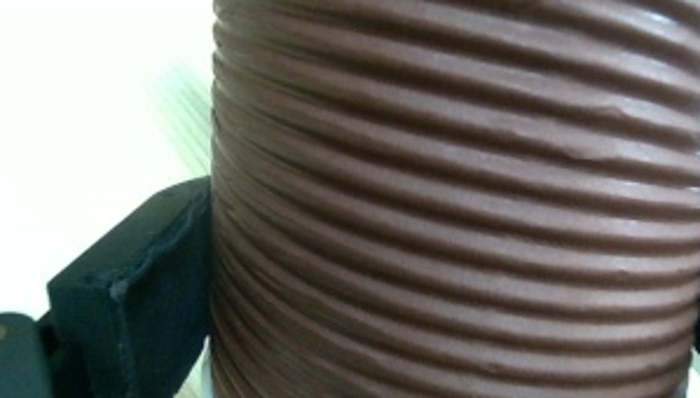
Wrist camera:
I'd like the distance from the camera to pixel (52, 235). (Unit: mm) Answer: Approximately 148 millimeters.
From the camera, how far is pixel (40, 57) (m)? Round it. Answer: Approximately 0.19 meters.
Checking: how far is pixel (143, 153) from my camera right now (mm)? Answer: Approximately 187 millimeters.
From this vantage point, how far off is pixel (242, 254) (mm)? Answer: Approximately 67 millimeters.
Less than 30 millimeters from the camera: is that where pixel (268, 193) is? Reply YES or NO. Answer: NO.
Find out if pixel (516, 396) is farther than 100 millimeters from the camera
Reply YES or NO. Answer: NO.
